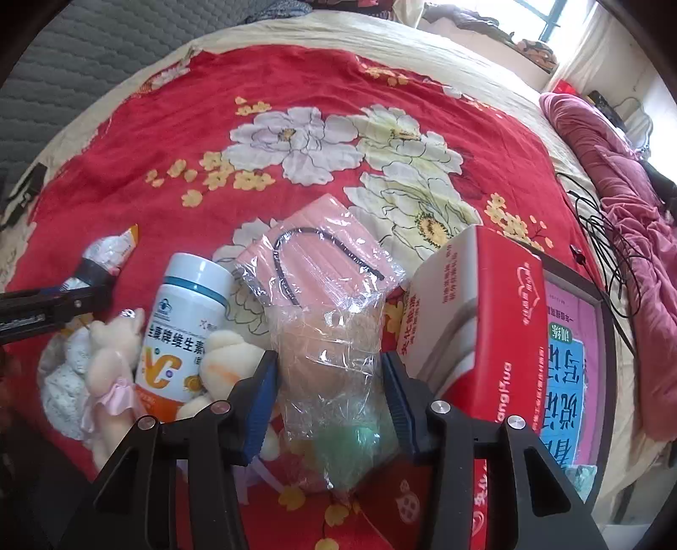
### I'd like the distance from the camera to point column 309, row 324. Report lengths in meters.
Approximately 0.111 meters.

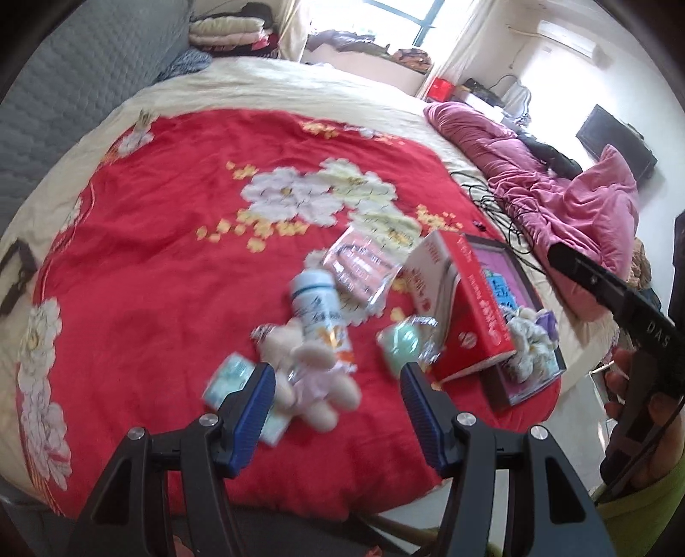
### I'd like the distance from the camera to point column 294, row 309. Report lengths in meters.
Approximately 0.267 meters.

